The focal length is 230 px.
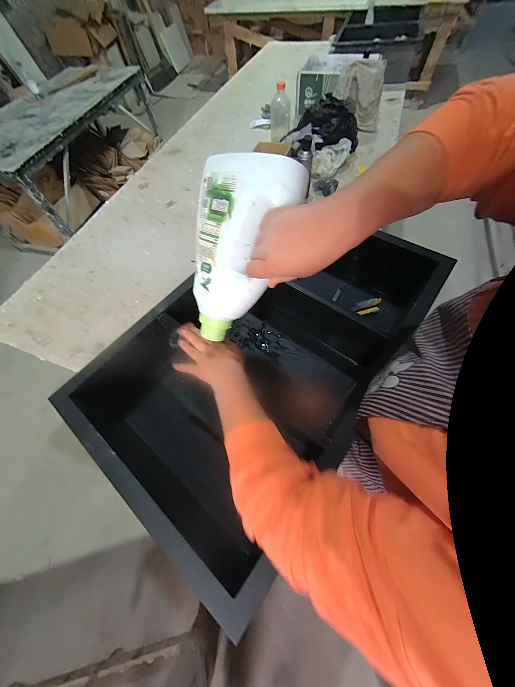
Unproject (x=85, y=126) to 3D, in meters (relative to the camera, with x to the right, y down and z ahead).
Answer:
(-1.216, -1.531, 1.597)

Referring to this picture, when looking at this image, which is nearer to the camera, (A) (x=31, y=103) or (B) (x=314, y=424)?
(B) (x=314, y=424)

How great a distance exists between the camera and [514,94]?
0.677ft

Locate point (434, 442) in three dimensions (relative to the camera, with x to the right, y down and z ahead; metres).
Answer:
(0.156, 0.087, 0.200)

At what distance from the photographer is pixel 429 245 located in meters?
0.718

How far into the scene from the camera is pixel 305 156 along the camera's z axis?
82.7 centimetres

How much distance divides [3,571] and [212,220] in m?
1.730

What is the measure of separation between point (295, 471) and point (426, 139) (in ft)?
1.246

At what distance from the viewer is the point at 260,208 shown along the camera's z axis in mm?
291

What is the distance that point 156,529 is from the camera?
346 millimetres

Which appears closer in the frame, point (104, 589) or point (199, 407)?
point (199, 407)

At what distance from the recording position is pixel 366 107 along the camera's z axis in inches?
45.16

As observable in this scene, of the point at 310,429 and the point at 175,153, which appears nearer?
the point at 310,429

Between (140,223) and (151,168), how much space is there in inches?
15.41

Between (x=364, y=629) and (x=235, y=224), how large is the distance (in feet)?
1.335

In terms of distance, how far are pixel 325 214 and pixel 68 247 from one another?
109.4cm

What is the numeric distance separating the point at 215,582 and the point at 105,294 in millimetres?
851

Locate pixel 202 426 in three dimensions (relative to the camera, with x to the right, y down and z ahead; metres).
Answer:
(-0.138, 0.209, 0.570)

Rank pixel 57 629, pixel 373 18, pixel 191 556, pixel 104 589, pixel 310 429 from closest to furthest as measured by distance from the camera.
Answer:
pixel 191 556 < pixel 310 429 < pixel 57 629 < pixel 104 589 < pixel 373 18

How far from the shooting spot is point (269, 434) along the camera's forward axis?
0.312 m

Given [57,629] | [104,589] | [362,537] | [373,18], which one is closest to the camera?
[362,537]

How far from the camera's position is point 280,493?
247 millimetres

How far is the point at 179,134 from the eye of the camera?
1.210m
